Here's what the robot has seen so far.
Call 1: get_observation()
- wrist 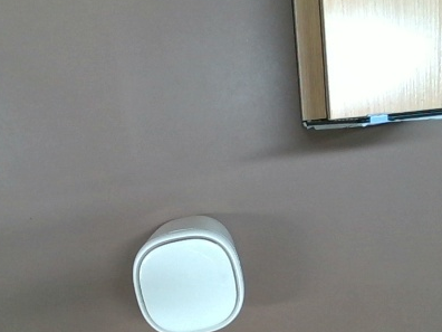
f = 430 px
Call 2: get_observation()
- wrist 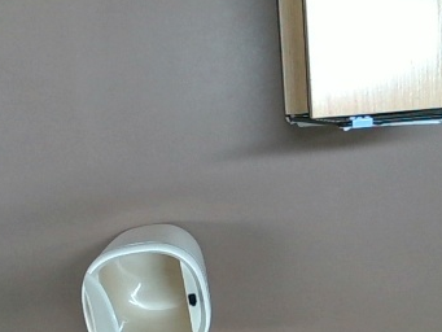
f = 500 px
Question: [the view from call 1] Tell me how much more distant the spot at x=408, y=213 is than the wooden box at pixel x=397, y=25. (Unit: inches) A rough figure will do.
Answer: 7

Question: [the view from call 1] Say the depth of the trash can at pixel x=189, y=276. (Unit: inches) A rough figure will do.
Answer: 20

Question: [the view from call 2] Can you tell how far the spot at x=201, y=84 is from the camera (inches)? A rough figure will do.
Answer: 25

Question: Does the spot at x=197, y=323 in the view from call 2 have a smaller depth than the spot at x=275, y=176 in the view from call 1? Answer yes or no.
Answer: yes

